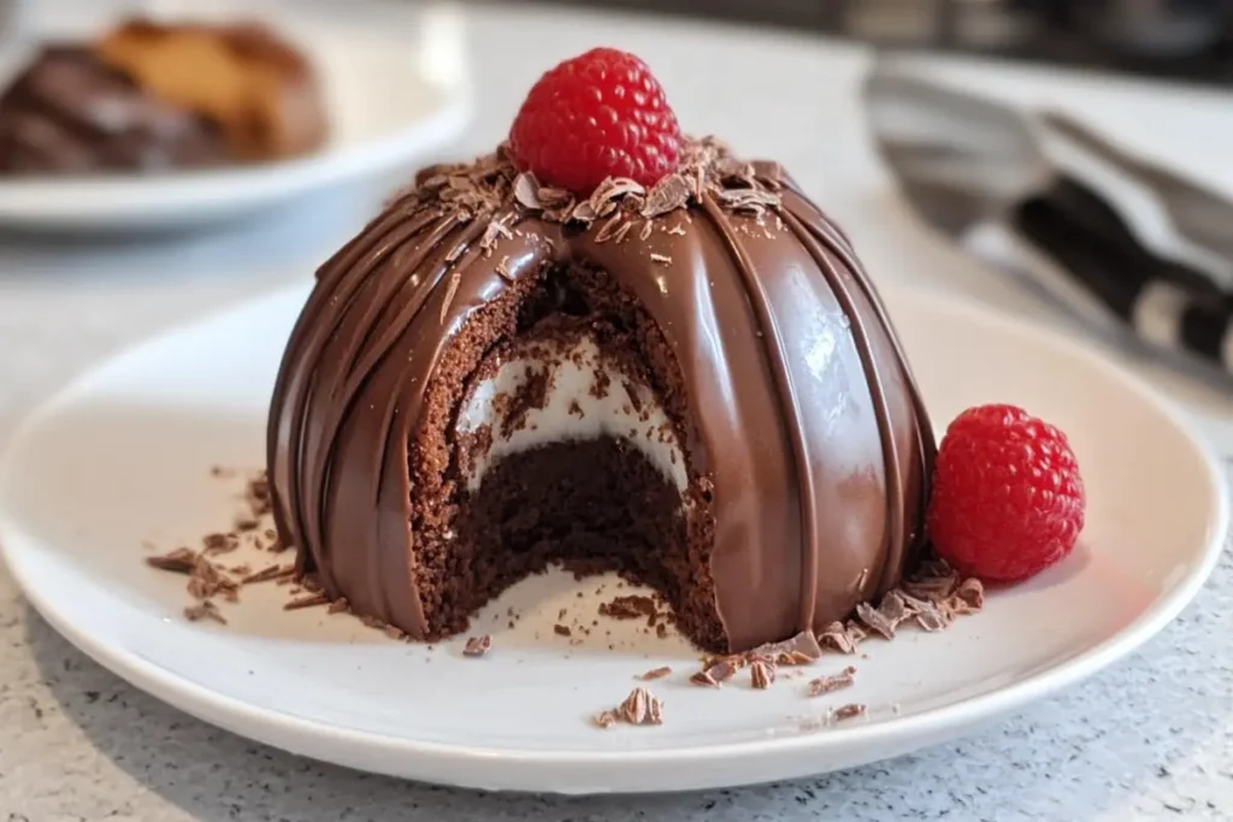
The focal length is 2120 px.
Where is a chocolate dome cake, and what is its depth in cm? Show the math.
Pixel: (603, 402)
Edges: (277, 388), (924, 417)
Size in pixels = √((924 − 277)² + (417 − 388)²) = 648 px
True size ≈ 8.5 cm
Depth = focal length × true size ÷ size in pixels = 2120 × 8.5 ÷ 648 = 27.8 cm
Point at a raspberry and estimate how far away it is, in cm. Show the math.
Pixel: (1004, 495)
Edges: (1003, 406), (1007, 580)
Size in pixels = √((1007 − 1003)² + (580 − 406)²) = 174 px
True size ≈ 2.3 cm
Depth = focal length × true size ÷ size in pixels = 2120 × 2.3 ÷ 174 = 28.0 cm
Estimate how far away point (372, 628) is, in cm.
28.0
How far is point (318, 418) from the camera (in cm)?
28.2
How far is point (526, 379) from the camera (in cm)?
29.4
